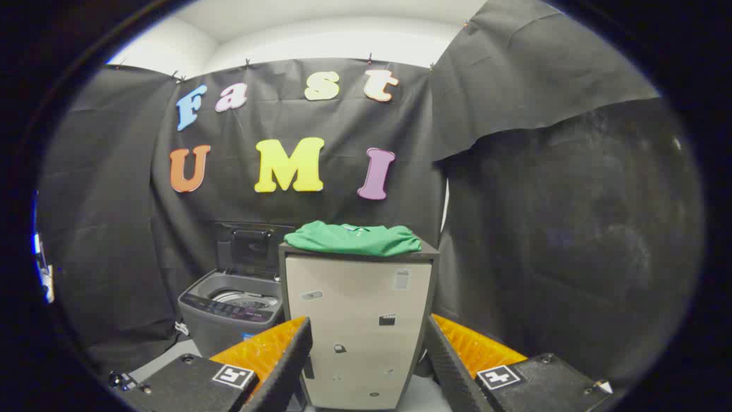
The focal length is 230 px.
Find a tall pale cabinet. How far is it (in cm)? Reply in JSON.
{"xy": [356, 327], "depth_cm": 55.7}
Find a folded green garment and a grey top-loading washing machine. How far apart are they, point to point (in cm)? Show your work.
Folded green garment: pixel (353, 238), depth ≈ 57.0 cm
Grey top-loading washing machine: pixel (231, 311), depth ≈ 56.1 cm
Offset across the image ≈ 47.6 cm
Depth offset = 57.0 - 56.1 = 0.9 cm
Distance = sqrt(offset across the image^2 + depth offset^2) = sqrt(47.6^2 + 0.9^2) = 47.6 cm
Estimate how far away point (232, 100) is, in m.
0.902
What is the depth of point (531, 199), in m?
0.545
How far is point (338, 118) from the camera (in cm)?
101.9
